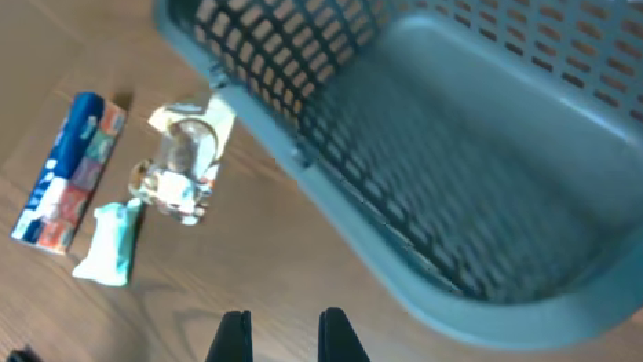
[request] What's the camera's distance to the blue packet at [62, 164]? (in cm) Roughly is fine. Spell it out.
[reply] Sixty-nine centimetres.
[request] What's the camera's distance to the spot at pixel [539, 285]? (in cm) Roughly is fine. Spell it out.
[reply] Forty-two centimetres.
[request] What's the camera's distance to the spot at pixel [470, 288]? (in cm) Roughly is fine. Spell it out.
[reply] Forty-four centimetres.
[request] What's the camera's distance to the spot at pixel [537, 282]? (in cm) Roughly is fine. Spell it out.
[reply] Forty-two centimetres.
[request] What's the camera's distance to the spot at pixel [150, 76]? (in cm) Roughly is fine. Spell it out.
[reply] Eighty centimetres.
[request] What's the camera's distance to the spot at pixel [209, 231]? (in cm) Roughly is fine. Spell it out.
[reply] Sixty-one centimetres.
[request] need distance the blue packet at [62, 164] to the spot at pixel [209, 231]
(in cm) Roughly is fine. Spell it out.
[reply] Twenty-nine centimetres.
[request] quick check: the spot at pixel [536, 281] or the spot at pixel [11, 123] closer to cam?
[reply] The spot at pixel [536, 281].
